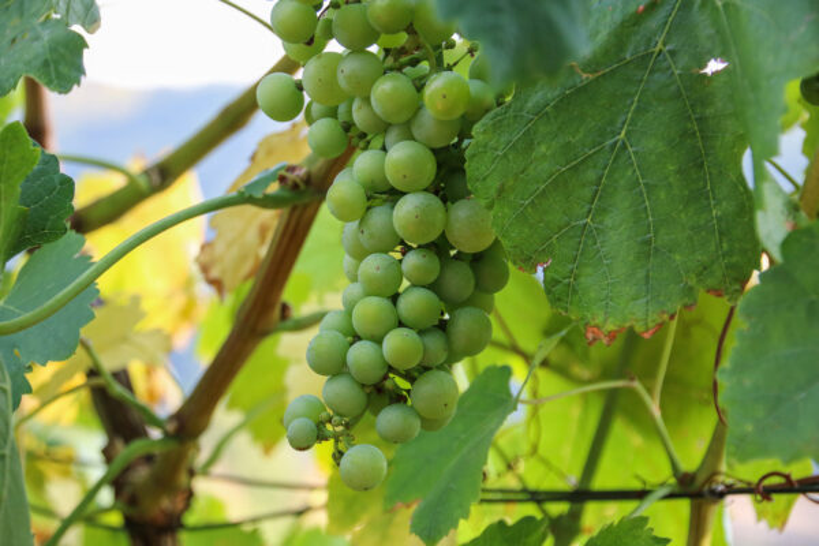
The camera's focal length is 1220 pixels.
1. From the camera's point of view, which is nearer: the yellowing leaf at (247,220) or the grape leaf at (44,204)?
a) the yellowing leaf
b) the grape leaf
b) the grape leaf
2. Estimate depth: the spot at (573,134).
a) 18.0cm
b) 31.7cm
b) 31.7cm
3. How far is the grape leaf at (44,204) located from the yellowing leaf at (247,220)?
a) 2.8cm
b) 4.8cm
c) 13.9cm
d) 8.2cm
c) 13.9cm
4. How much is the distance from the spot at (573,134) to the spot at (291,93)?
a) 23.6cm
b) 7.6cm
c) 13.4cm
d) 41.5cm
b) 7.6cm
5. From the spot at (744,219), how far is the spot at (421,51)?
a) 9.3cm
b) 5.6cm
a) 9.3cm
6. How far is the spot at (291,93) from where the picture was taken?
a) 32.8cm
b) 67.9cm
a) 32.8cm
